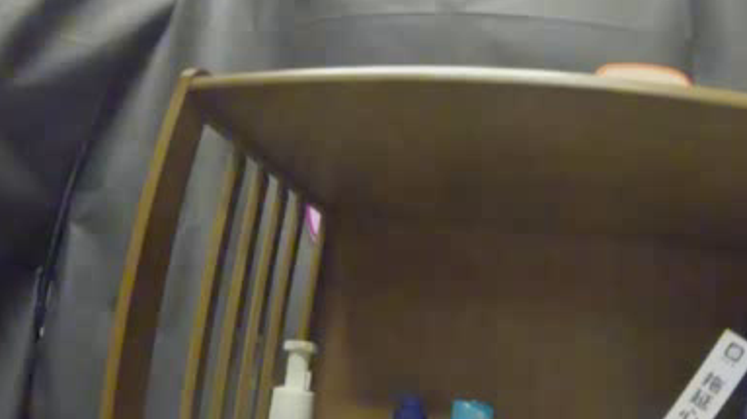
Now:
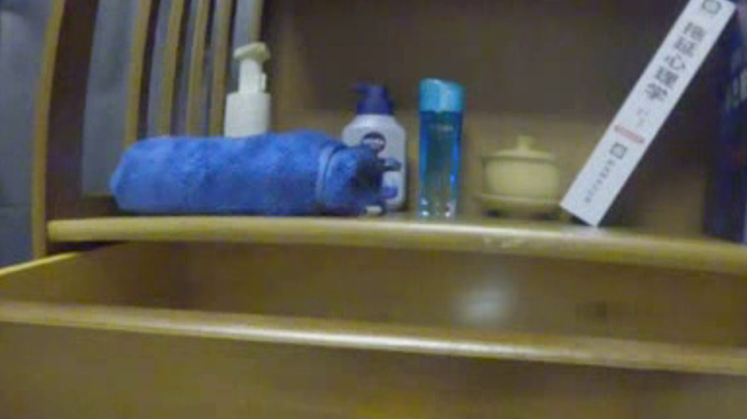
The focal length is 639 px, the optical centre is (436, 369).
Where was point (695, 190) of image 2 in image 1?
out of view
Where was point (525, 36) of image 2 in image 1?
[560, 339]
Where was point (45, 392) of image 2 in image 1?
out of view
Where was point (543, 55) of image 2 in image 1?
[575, 360]
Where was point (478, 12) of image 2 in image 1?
[519, 311]
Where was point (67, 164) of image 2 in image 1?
out of view
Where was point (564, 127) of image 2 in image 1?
out of view
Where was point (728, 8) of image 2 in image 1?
out of view
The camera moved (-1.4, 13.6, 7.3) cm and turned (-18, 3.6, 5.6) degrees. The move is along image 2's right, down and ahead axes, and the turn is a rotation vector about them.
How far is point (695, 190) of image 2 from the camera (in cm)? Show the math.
In image 1: out of view, so can't triangulate
Depth ≈ 57.8 cm
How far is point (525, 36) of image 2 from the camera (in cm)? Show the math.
In image 1: (560, 339)
Lens distortion: too large to triangulate
Depth ≈ 57.3 cm
